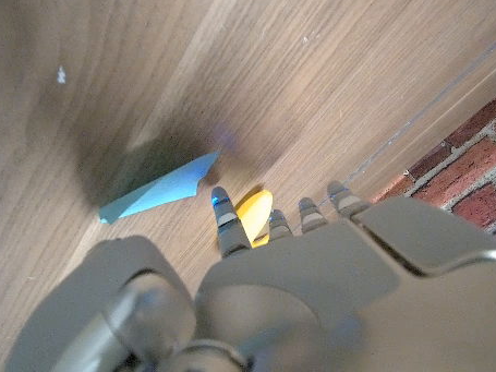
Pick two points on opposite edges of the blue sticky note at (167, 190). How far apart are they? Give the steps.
Physical size: about 8.9 cm
Opposite edges: (104, 223), (208, 169)
Size in pixels = sqrt((208 - 104)^2 + (223 - 169)^2) = 117 px
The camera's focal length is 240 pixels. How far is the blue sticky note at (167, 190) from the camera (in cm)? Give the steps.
Depth = focal length * physical size / size in pixels = 240 * 8.9 / 117 = 18.3 cm
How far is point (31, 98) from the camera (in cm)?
10.8
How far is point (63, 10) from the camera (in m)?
0.09
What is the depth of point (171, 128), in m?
0.16
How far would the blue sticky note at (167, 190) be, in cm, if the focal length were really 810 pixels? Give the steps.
Depth = focal length * physical size / size in pixels = 810 * 8.9 / 117 = 61.6 cm
